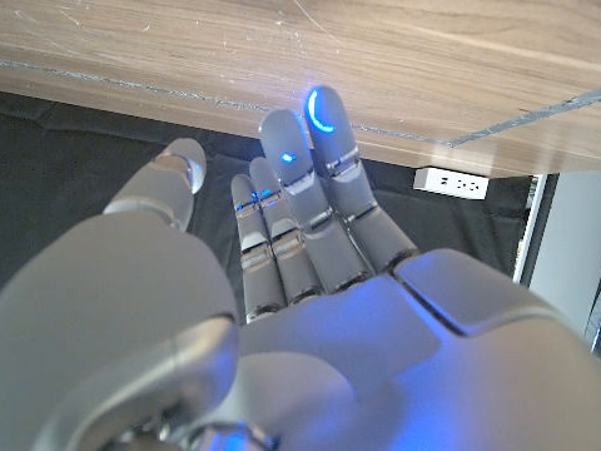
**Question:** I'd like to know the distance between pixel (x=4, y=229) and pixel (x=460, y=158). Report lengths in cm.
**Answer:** 105.7

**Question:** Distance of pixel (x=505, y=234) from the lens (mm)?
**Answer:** 649

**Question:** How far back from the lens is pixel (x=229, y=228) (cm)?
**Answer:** 69.4

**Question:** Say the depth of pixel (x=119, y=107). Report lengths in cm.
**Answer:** 58.6

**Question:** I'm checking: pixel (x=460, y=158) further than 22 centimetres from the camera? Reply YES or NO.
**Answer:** YES

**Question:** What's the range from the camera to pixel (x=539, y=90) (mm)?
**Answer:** 220

